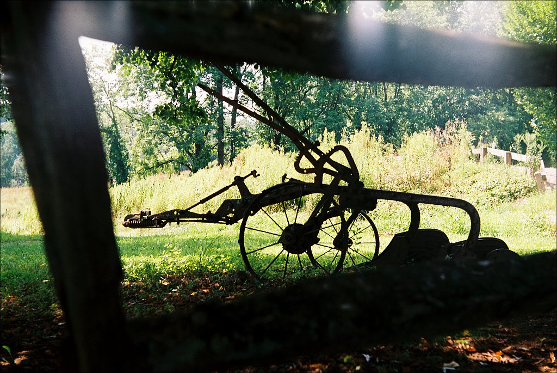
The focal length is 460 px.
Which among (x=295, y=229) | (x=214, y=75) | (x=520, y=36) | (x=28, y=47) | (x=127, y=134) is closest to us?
(x=28, y=47)

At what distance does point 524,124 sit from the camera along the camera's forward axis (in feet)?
85.5

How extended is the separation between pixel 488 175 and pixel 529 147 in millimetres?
5578

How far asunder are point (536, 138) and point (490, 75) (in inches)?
843

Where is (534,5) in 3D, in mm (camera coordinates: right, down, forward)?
(8201, -5787, 14695)

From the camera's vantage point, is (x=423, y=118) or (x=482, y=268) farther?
(x=423, y=118)

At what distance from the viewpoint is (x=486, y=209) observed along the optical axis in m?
12.1

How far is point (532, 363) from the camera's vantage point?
13.1 feet

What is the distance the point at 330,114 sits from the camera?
20.8 metres

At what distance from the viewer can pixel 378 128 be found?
79.2 ft

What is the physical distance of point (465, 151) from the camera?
14.9 m

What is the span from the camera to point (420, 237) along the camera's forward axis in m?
5.61

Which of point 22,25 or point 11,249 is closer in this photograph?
point 22,25

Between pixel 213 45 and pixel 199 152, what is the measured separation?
70.5 feet

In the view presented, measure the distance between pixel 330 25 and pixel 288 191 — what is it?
12.8 feet

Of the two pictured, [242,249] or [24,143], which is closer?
[24,143]

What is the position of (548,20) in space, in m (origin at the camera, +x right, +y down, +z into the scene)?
(8.34, -5.12, 14.20)

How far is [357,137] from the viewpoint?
50.5 ft

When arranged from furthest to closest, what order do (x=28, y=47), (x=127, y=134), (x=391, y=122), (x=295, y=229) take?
(x=127, y=134), (x=391, y=122), (x=295, y=229), (x=28, y=47)

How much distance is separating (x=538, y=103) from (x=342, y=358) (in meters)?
13.5

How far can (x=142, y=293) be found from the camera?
19.3ft

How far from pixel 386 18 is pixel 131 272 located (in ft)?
76.3

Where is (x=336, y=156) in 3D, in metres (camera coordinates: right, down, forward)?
(1.76, -0.93, 13.95)
